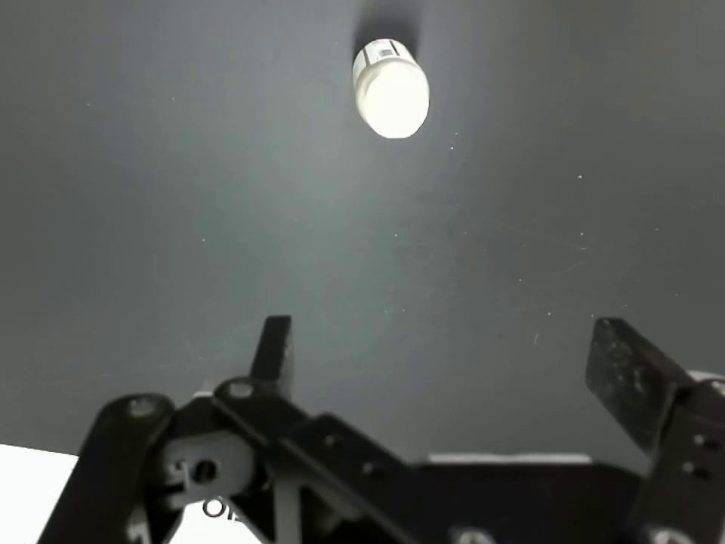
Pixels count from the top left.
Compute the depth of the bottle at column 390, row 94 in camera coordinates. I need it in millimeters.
354 mm.

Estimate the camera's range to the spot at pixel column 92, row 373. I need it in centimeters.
60.3 cm.

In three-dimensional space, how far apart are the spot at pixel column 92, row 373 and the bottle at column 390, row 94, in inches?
18.2 in.

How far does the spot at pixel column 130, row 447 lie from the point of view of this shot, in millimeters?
95 mm.

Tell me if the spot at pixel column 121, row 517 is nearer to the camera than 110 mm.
Yep.

